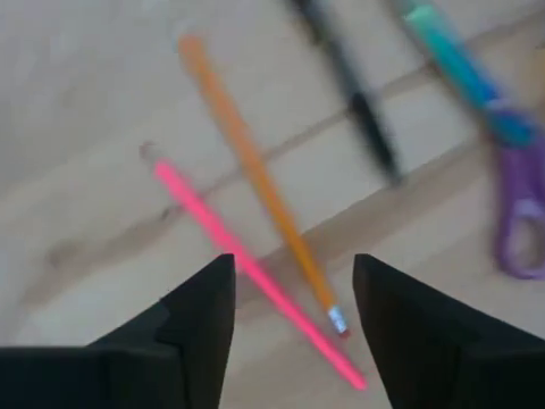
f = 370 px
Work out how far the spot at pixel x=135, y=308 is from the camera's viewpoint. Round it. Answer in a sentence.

The depth of the spot at pixel x=135, y=308 is 0.19 m.

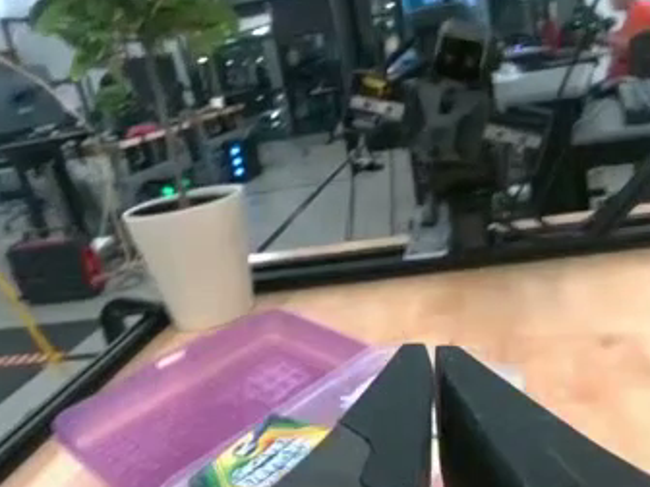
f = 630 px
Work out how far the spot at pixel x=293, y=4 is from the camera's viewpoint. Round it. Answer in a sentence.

The depth of the spot at pixel x=293, y=4 is 5.04 m.

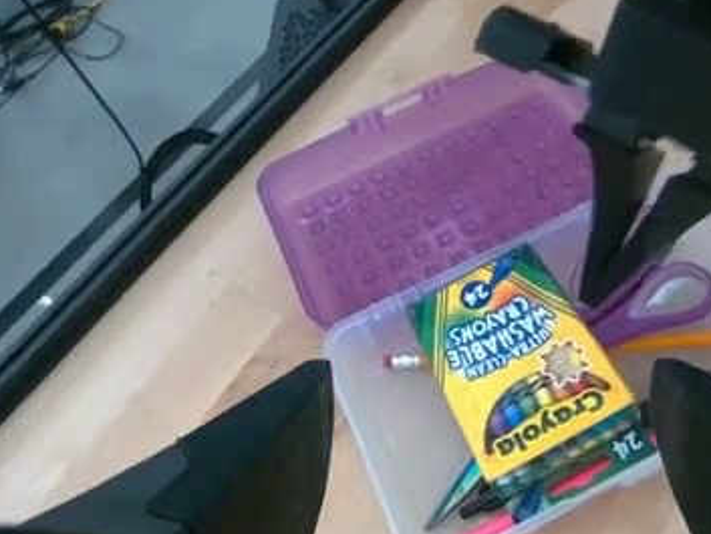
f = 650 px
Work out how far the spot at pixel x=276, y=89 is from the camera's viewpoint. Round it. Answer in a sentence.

The depth of the spot at pixel x=276, y=89 is 0.50 m.

